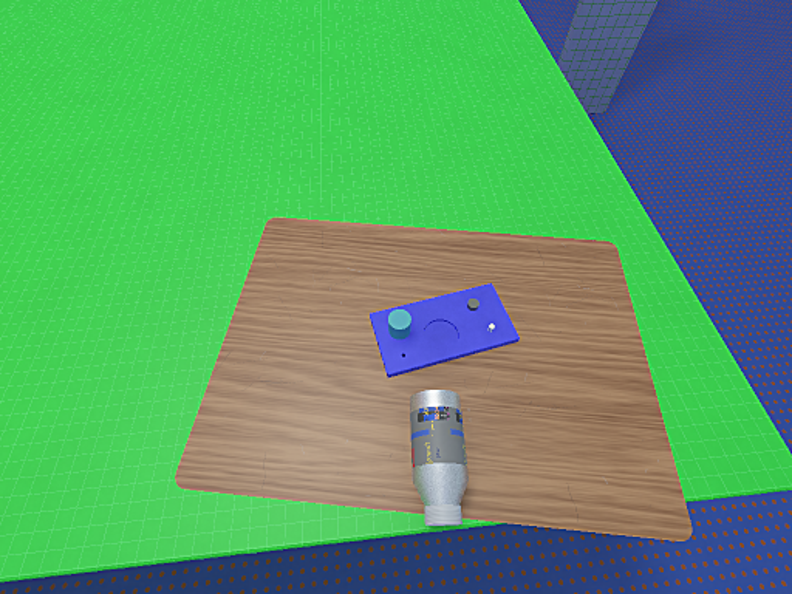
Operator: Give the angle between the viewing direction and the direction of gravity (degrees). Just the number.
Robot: 33
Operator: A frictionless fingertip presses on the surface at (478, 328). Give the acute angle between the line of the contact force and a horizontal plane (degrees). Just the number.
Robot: 90
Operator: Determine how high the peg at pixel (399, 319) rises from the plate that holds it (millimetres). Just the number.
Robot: 24
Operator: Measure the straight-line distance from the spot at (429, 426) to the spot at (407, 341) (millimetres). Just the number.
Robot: 107
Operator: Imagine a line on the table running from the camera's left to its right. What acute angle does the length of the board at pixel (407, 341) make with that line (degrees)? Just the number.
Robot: 16
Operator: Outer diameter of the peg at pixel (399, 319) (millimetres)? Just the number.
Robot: 24
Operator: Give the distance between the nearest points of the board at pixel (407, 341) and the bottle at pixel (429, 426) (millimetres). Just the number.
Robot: 35
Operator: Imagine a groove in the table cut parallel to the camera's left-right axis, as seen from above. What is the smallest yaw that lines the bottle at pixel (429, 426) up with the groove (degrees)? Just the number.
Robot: 89
